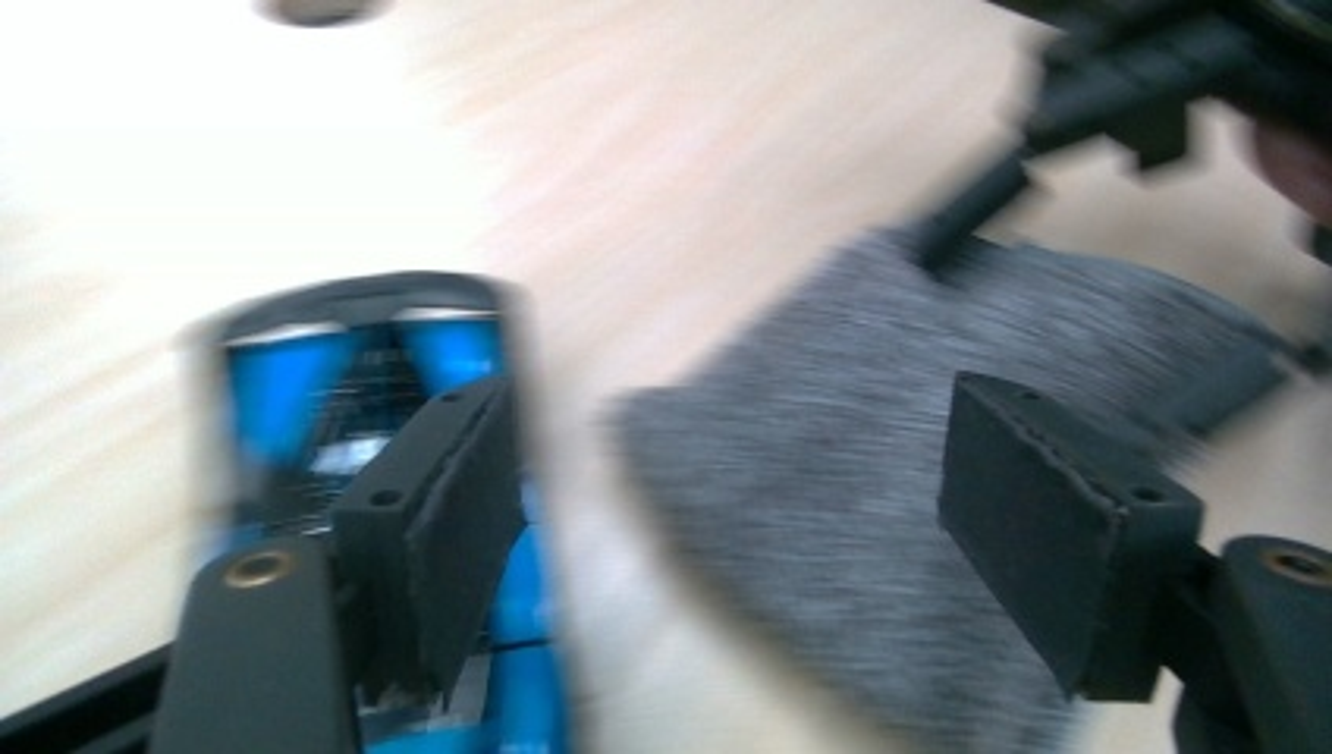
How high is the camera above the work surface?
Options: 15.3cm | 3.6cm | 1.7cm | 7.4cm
15.3cm
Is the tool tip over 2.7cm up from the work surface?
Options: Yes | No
Yes
